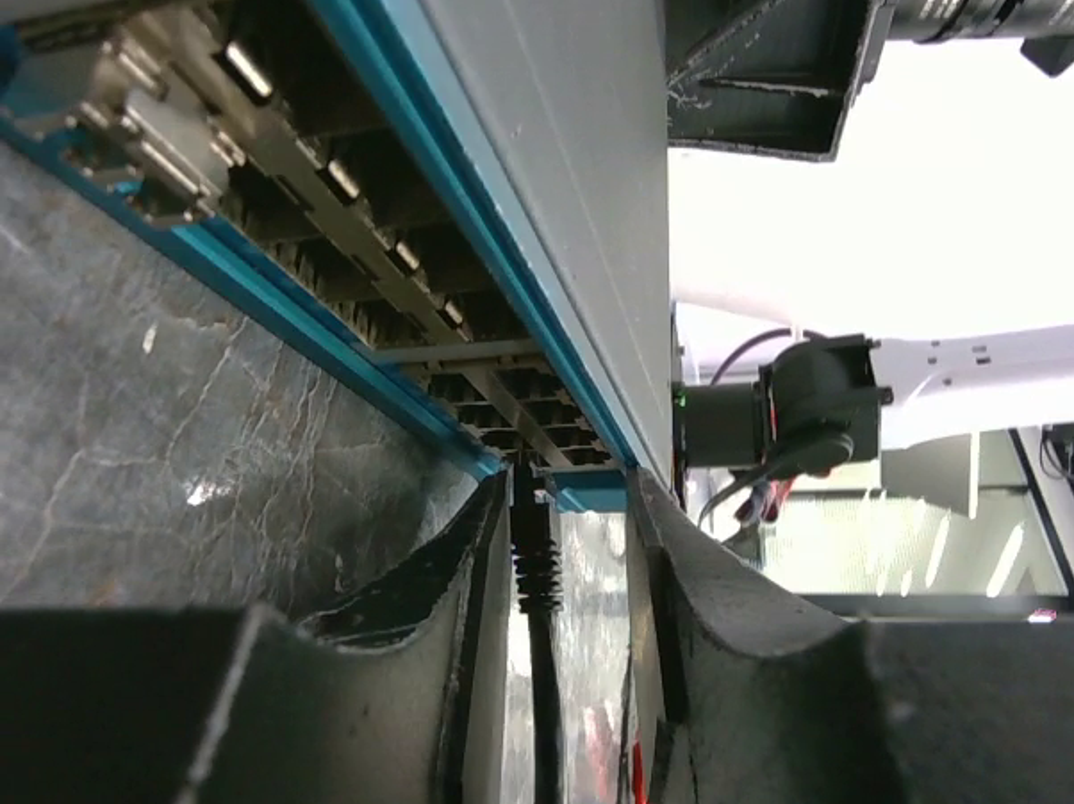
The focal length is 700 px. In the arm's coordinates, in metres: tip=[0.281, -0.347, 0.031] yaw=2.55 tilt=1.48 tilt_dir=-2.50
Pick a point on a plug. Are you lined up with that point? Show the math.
Plug: at (530, 542)
Where the gripper would land if lowered vertically: (552, 487)
Error right in the picture ≈ -0.007 m
Error up in the picture ≈ -0.012 m
Picture right, in the arm's axes = (cos(yaw), sin(yaw)) = (cos(2.55), sin(2.55)) = (-0.830, 0.558)
Picture up, in the arm's axes = (-sin(yaw), cos(yaw)) = (-0.558, -0.830)
Move = error right × picture right + error up × picture up = -0.007 × (-0.830, 0.558) + (-0.012) × (-0.558, -0.830) = (0.013, 0.006) m
New position = tip + move = (0.281, -0.347) + (0.013, 0.006) = (0.294, -0.341) m
Length of the move = √(0.013² + 0.006²) = 0.014 m
Lined up (within 0.02 m)? 0.014 < 0.02, so yes
